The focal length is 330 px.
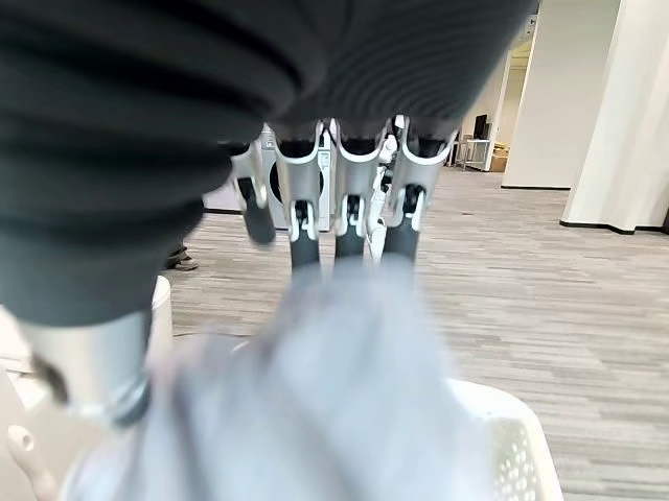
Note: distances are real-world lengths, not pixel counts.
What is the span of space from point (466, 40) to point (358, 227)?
0.08 metres

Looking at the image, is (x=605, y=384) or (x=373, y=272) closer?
(x=373, y=272)

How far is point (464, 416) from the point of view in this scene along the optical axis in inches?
3.23

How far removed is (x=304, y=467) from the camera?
0.223ft

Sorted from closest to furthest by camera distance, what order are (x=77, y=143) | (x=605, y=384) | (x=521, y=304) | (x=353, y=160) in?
(x=77, y=143)
(x=353, y=160)
(x=605, y=384)
(x=521, y=304)

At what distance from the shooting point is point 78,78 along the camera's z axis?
53 mm

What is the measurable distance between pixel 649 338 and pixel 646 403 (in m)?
0.34

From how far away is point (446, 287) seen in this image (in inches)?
56.04

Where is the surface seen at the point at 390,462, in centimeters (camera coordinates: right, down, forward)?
(1.7, 4.6, 7.7)

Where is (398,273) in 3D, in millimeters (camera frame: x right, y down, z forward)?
(25, 2, 101)

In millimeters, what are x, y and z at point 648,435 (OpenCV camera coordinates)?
(797, 410, 780)

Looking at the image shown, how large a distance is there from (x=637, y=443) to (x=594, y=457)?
0.452 feet

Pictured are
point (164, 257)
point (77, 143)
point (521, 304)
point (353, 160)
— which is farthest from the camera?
point (521, 304)

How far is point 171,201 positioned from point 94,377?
2.00 inches

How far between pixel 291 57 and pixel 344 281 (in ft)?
0.18

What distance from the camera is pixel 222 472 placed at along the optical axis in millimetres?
60

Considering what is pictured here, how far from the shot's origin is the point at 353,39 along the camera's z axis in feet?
0.20

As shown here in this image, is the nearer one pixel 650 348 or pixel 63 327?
pixel 63 327

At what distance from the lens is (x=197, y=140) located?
0.07 metres

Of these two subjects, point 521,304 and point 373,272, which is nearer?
point 373,272

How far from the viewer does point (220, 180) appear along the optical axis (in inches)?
3.21

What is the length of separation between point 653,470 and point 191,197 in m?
1.09

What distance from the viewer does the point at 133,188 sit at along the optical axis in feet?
0.21
